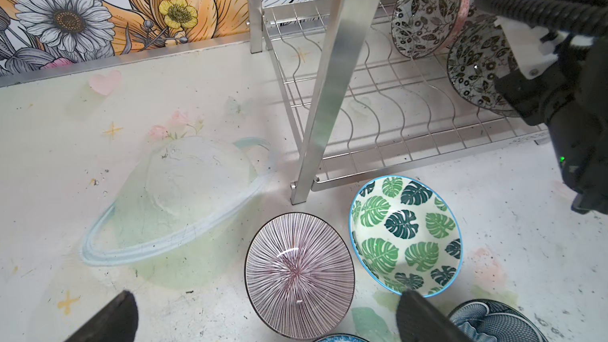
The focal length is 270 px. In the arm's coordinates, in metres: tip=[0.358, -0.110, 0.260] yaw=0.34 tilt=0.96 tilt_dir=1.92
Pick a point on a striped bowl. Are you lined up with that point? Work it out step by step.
Striped bowl: at (300, 275)
Going straight down, the gripper lands at: (268, 310)
Error right in the picture ≈ 0.038 m
Error up in the picture ≈ 0.033 m
Picture right, in the arm's axes = (cos(yaw), sin(yaw)) = (cos(0.34), sin(0.34)) = (0.943, 0.333)
Picture up, in the arm's axes = (-sin(yaw), cos(yaw)) = (-0.333, 0.943)
Move = error right × picture right + error up × picture up = 0.038 × (0.943, 0.333) + 0.033 × (-0.333, 0.943) = (0.025, 0.044) m
Target = tip + move = (0.358, -0.110) + (0.025, 0.044) = (0.383, -0.066) m
Distance to move = √(0.025² + 0.044²) = 0.051 m
Lined up (within 0.02 m)? 0.051 ≥ 0.02, so no
